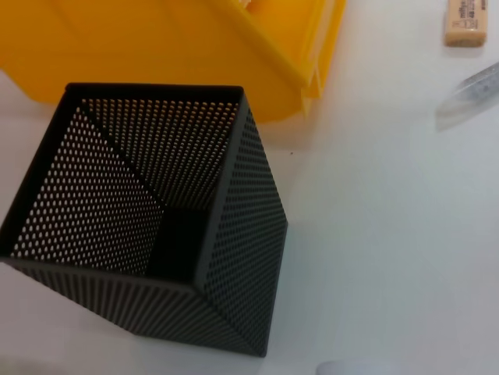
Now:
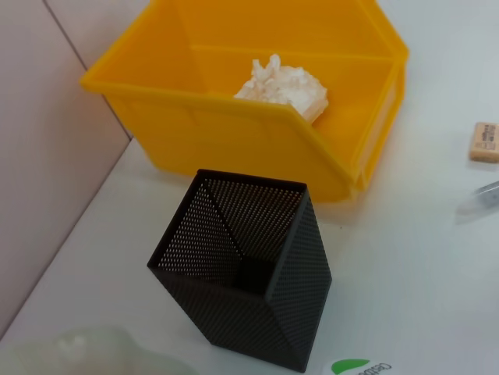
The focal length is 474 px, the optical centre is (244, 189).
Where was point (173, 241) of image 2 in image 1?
[38, 205]
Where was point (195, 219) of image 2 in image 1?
[75, 164]
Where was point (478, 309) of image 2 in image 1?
[483, 239]
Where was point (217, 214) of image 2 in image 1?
[115, 153]
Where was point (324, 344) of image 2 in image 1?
[288, 312]
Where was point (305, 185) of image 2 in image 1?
[240, 90]
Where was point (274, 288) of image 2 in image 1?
[209, 263]
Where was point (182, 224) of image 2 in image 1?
[52, 175]
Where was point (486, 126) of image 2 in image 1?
[463, 1]
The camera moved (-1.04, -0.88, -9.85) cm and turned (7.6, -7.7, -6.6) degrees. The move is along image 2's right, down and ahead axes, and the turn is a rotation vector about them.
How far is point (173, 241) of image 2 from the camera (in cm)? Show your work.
Match in image 1: (38, 205)
Lens distortion: small
With the camera's turn undone = (38, 205) rotated by (-7.6, 7.7, 6.6) degrees = (104, 247)
Disparity in x = 104 - 173 = -69 px
Pixels from centre = 104 - 244 = -140 px
Depth = (focal length · move right - pixels from centre · move ahead) / disparity = (474 · (-1.04) - (-140) · (-9.85)) / (-69) = (-492.96 - 1379) / (-69) = -1871.96 / (-69) = 27.1 cm
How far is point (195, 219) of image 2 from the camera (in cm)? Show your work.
Match in image 1: (75, 164)
Lens distortion: small
With the camera's turn undone = (75, 164) rotated by (-7.6, 7.7, 6.6) degrees = (144, 212)
Disparity in x = 144 - 195 = -51 px
Pixels from centre = 144 - 244 = -100 px
Depth = (focal length · move right - pixels from centre · move ahead) / disparity = (474 · (-1.04) - (-100) · (-9.85)) / (-51) = (-492.96 - 985) / (-51) = -1477.96 / (-51) = 29.0 cm
